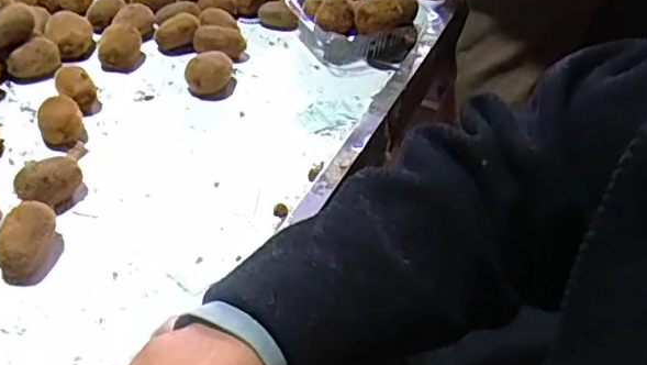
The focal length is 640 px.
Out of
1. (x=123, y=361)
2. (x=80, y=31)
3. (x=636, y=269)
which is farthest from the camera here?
(x=80, y=31)

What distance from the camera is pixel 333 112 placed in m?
0.737

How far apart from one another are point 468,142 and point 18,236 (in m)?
0.356

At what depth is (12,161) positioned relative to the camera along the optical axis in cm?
61.0

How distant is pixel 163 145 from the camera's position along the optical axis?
0.655 m

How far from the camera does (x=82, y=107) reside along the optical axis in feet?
2.180

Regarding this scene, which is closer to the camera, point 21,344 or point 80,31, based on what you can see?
point 21,344

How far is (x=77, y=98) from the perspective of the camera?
662 millimetres

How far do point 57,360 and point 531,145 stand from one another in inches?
13.99

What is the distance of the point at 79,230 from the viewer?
21.83 inches

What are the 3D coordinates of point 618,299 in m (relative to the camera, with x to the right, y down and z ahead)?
(0.113, 0.045, 0.255)

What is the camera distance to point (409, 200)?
32.1 cm

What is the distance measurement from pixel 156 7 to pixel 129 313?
1.504ft

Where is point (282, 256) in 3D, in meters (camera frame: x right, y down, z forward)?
(-0.018, 0.033, 0.284)

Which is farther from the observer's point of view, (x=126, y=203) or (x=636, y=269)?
(x=126, y=203)

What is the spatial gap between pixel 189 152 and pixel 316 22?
0.748ft

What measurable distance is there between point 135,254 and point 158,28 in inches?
13.66

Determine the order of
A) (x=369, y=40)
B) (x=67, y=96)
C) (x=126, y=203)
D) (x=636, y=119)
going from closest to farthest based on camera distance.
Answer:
1. (x=636, y=119)
2. (x=126, y=203)
3. (x=67, y=96)
4. (x=369, y=40)

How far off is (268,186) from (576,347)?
0.390 metres

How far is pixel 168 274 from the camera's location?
1.739ft

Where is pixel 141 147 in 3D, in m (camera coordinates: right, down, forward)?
(-0.186, -0.035, 0.646)

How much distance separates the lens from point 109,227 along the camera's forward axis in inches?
22.07

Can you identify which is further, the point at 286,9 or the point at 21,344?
the point at 286,9
